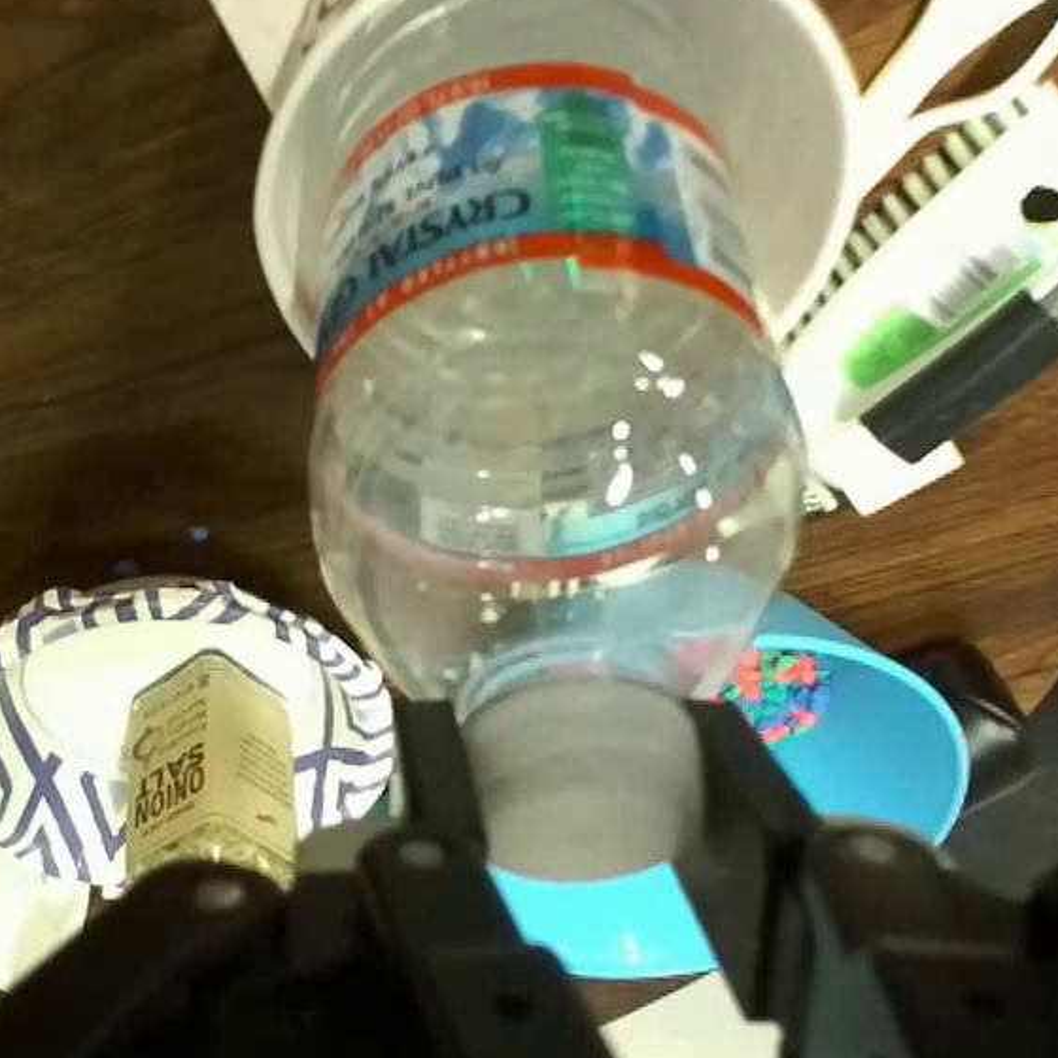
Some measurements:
Which of the bottle seen at (554, 458) and the paper cup seen at (764, 80) is the camera farther from? the paper cup
How broad is the bottle seen at (554, 458)? Answer in centimetres. Say it as you would aloud. six centimetres
What is the true 3D distance from the bottle seen at (554, 458) to the paper cup seen at (764, 80)? Answer in centimetres. Say it as you would aloud. eight centimetres
